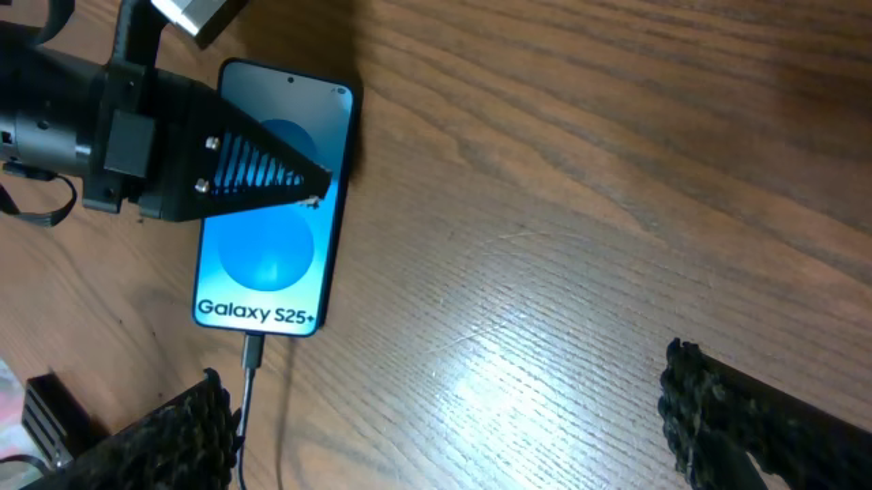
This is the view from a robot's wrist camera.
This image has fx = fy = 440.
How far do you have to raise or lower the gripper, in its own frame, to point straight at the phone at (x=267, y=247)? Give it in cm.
down: 3.8
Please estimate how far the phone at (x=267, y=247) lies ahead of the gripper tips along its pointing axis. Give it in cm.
16.0
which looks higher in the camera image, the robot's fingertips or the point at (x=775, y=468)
the robot's fingertips
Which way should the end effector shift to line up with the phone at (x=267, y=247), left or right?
left
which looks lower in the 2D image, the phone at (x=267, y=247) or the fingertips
the fingertips
